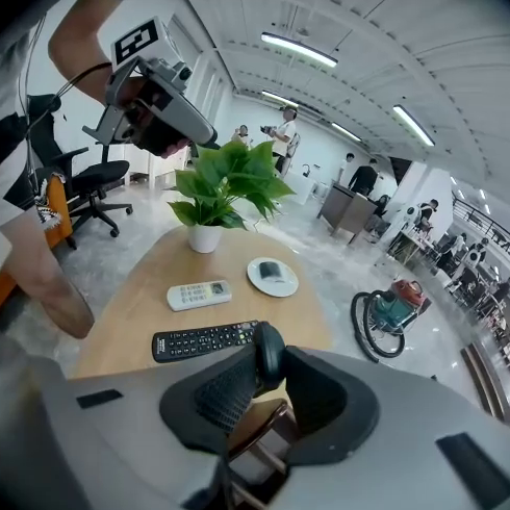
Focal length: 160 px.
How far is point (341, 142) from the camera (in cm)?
425.6
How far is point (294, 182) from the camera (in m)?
3.144
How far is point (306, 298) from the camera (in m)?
0.437
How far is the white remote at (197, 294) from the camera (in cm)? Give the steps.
Actual span ≈ 12.9 cm
Edge pixels: (168, 300), (230, 289)
Span in the image = √((230 − 168)² + (300 − 289)²) = 63 px
Depth = focal length × actual span / span in the image = 160 × 12.9 / 63 = 32.8 cm
